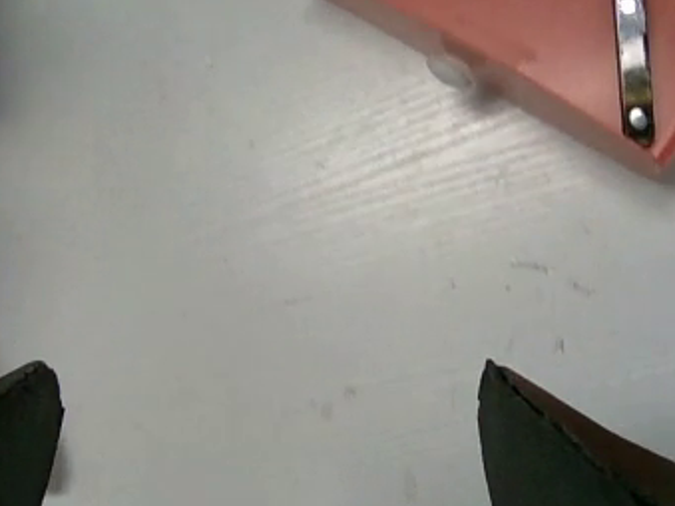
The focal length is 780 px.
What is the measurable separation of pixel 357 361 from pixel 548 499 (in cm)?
27.1

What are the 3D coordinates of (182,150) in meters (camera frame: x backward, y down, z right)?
(-0.415, -0.054, -0.083)

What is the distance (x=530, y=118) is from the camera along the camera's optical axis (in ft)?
1.165

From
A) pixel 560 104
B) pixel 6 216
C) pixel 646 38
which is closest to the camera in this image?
pixel 560 104

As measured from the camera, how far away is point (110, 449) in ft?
1.390

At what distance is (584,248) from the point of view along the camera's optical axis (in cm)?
34.5

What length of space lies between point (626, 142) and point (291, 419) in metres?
0.204

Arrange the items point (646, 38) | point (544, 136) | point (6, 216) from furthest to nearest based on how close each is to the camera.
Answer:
point (6, 216) → point (544, 136) → point (646, 38)

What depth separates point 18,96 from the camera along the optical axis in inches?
17.87

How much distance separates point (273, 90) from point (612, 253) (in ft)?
0.593

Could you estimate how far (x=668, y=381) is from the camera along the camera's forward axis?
33.2 centimetres

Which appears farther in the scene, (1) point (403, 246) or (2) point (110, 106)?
(2) point (110, 106)

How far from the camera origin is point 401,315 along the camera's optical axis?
372 mm

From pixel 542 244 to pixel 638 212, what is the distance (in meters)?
0.041

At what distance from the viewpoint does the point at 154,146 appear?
0.421 metres

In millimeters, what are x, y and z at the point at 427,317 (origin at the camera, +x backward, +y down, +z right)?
(-367, 31, 42)

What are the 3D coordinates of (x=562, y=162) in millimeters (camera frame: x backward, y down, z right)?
(-350, -39, 99)

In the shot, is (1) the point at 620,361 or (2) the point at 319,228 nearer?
(1) the point at 620,361

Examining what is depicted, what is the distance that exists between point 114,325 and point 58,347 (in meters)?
0.041

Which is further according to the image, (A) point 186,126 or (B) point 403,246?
(A) point 186,126

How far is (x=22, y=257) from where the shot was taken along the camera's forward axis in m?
0.449

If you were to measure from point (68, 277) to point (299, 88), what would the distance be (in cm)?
17.1

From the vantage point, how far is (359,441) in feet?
1.233
